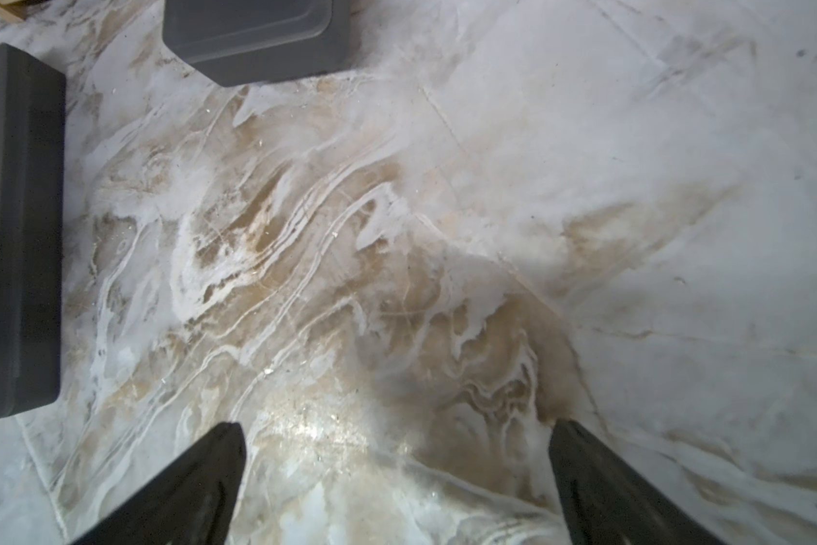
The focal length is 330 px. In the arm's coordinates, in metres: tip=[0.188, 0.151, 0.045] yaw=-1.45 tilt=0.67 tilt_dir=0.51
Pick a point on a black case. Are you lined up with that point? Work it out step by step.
Black case: at (13, 287)
Where the gripper would land if lowered straight down: (427, 405)
Offset right in the picture ≈ -0.208 m
Offset up in the picture ≈ 0.042 m
Picture right, in the arm's axes = (cos(yaw), sin(yaw)) = (cos(-1.45), sin(-1.45)) = (0.121, -0.993)
Picture up, in the arm's axes = (-sin(yaw), cos(yaw)) = (0.993, 0.121)
Move = offset right × picture right + offset up × picture up = -0.208 × (0.121, -0.993) + 0.042 × (0.993, 0.121) = (0.017, 0.212) m
New position = tip + move = (0.188, 0.151) + (0.017, 0.212) = (0.205, 0.363) m
Distance to move = √(0.017² + 0.212²) = 0.213 m
Lined up (within 0.02 m)? 0.213 ≥ 0.02, so no
